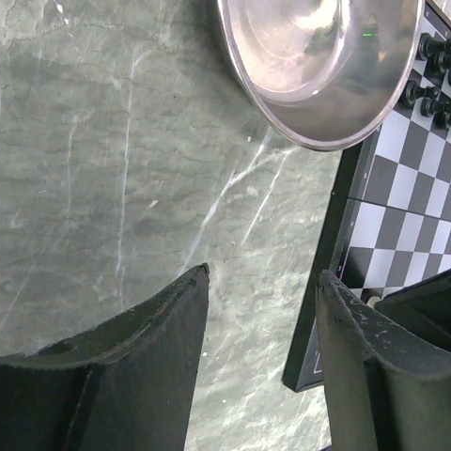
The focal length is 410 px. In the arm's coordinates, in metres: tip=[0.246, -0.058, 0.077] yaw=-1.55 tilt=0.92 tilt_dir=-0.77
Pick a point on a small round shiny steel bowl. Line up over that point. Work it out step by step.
Small round shiny steel bowl: pixel (321, 52)
Where the gripper would land: (167, 232)
Error right in the picture: about 0.100 m
Error up in the picture: about 0.090 m
Picture right, in the arm's axes = (cos(yaw), sin(yaw)) = (cos(-1.55), sin(-1.55)) = (0.021, -1.000)
Picture up, in the arm's axes = (-sin(yaw), cos(yaw)) = (1.000, 0.021)
Move = error right * picture right + error up * picture up = 0.100 * (0.021, -1.000) + 0.090 * (1.000, 0.021) = (0.092, -0.098) m
Target = tip + move = (0.246, -0.058) + (0.092, -0.098) = (0.338, -0.156) m
Distance to move = sqrt(0.092^2 + (-0.098)^2) = 0.134 m
Lined up before moving (within 0.02 m)? 0.134 >= 0.02, so no
